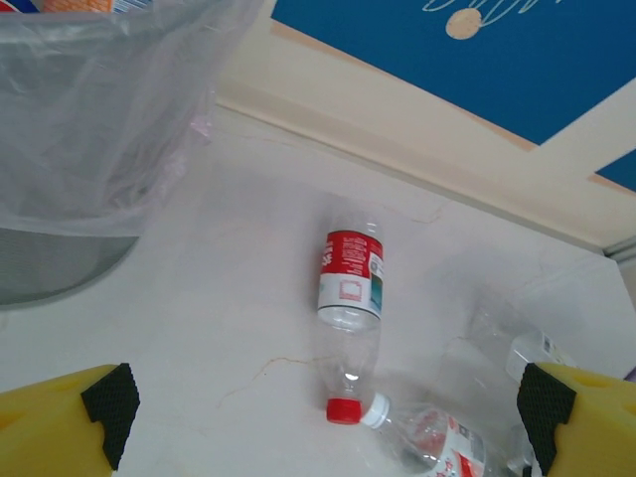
Q: Less than 70 centimeters from the camera: is that where the crushed white-capped bottle located at (437, 442) is?
A: Yes.
Q: Report the depth value at point (348, 329). Report lengths in centimeters. Round it.
A: 43 centimeters.
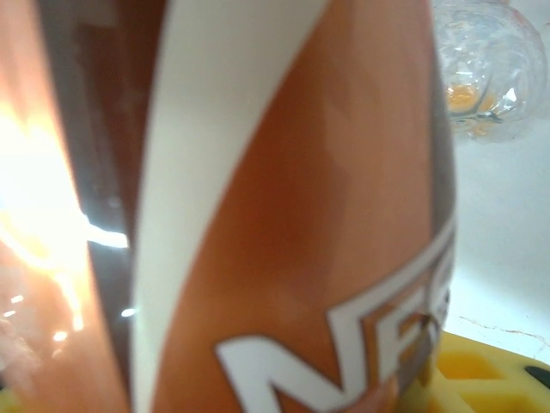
Q: Less than 10 centimeters from the camera: is that where point (458, 388) is?
A: Yes.
Q: Report the depth value at point (457, 286). Report lengths in centimeters. Round it.
A: 19 centimeters.
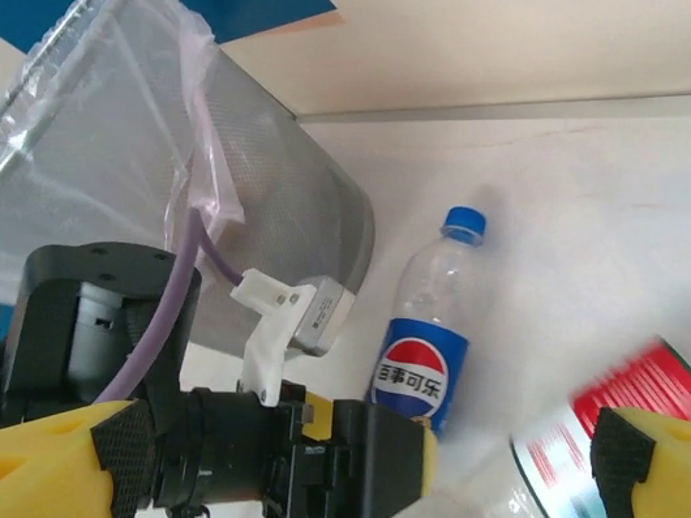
Q: Less than 17 centimeters from the camera: is that where the blue bottle located at (424, 349) is?
A: No.
Q: Report the depth value at point (177, 185). Report lengths in centimeters. Round it.
A: 32 centimeters.
